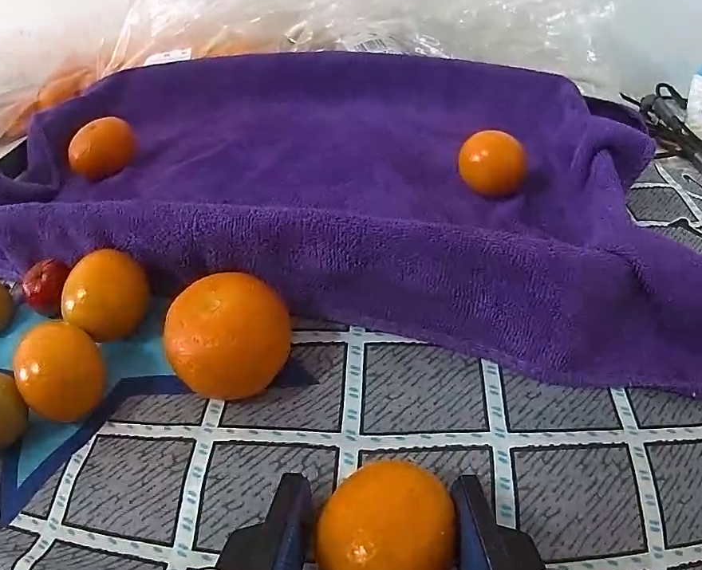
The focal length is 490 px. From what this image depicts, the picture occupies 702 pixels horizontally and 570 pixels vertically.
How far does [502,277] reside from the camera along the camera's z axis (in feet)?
0.458

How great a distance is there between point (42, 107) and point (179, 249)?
1.146ft

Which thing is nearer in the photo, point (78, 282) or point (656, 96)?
point (78, 282)

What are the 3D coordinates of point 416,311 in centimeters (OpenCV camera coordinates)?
(2.0, 0.8, 15.3)

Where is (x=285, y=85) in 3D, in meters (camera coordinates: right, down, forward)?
(-0.046, -0.138, 0.318)

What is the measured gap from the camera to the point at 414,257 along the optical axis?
5.74 inches

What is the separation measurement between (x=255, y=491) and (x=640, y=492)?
0.351ft

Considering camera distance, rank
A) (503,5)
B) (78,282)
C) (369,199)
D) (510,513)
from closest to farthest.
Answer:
(510,513) < (78,282) < (369,199) < (503,5)

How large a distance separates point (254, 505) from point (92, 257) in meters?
0.106

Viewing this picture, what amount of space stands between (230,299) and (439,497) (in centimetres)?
7.9

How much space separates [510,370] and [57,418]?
144 mm

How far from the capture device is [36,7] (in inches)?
16.17

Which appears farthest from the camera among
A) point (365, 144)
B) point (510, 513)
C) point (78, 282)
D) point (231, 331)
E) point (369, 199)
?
point (365, 144)

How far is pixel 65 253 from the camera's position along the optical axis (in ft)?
0.588

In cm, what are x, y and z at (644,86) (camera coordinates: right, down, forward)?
(29.7, -22.1, 41.9)

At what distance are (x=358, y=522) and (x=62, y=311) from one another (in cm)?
12.9

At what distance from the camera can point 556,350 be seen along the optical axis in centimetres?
14.0

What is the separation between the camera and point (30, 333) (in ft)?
0.450

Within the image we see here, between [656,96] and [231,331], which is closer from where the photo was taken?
[231,331]

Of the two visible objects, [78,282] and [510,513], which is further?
[78,282]

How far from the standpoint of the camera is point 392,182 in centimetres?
22.5

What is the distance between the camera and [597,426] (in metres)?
0.128

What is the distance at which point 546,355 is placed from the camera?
14.1 cm
